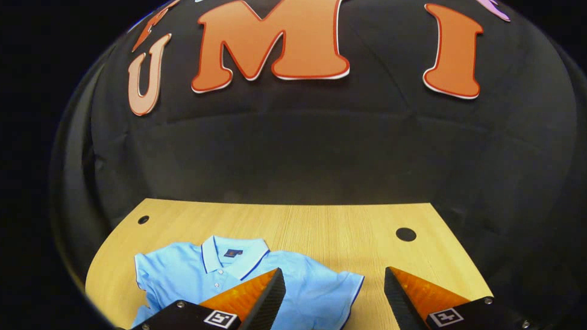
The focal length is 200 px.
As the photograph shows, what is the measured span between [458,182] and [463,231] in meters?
0.201

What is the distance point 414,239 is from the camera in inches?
13.47

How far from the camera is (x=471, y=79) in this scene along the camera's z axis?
0.248 m

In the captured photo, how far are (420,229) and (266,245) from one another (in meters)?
0.373

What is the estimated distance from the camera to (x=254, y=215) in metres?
0.520

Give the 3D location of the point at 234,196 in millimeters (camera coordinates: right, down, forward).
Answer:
(-182, 103, 565)

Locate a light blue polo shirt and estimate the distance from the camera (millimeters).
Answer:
[227, 274], 308 millimeters

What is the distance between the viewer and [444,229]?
0.349 m

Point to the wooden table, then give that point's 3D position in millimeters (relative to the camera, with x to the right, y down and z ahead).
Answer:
[331, 227], at (88, 170, 437)

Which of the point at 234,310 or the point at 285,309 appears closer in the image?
the point at 234,310

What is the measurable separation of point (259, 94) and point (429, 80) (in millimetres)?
353

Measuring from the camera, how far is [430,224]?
1.240ft

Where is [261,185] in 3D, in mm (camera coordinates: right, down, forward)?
(-88, 61, 525)

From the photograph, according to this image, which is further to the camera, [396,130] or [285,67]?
[396,130]

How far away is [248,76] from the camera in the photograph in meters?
0.348

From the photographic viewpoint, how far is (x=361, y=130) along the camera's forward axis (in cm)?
39.2

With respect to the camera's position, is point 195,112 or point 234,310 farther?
point 195,112

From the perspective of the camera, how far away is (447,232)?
13.16 inches

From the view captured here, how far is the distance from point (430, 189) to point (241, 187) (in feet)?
1.781
